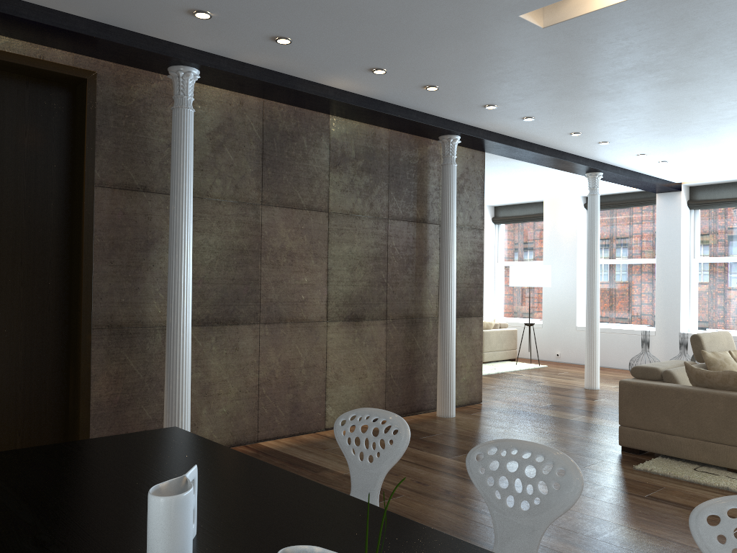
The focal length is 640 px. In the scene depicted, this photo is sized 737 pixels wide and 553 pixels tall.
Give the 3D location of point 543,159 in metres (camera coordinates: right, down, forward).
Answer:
(2.12, -1.42, 7.72)

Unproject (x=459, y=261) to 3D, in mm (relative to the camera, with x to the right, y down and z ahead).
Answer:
(1014, -164, 7106)

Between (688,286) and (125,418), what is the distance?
8865 millimetres

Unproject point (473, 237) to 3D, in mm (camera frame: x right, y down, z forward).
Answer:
(1192, -438, 7265)

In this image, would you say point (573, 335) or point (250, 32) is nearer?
point (250, 32)

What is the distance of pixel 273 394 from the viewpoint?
17.9 ft

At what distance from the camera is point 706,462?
15.6 ft

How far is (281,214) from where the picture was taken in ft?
18.1

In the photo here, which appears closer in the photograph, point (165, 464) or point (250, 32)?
point (165, 464)

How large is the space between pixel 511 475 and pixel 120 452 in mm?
1350

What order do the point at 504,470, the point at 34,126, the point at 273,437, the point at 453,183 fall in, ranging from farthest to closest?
1. the point at 453,183
2. the point at 273,437
3. the point at 34,126
4. the point at 504,470

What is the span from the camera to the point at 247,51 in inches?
180

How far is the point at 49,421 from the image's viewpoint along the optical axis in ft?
14.8

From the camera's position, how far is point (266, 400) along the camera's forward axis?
17.8 ft

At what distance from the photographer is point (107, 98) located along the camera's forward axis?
454cm

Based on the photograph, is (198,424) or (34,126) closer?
(34,126)

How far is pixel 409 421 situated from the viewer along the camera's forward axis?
630 cm

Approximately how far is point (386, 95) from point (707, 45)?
248 cm

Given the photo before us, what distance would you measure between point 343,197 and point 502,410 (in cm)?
294

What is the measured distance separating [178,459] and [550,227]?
413 inches

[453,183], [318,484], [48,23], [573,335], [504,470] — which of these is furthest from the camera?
[573,335]

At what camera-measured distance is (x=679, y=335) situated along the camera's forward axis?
9440mm

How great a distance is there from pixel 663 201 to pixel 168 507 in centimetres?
1041
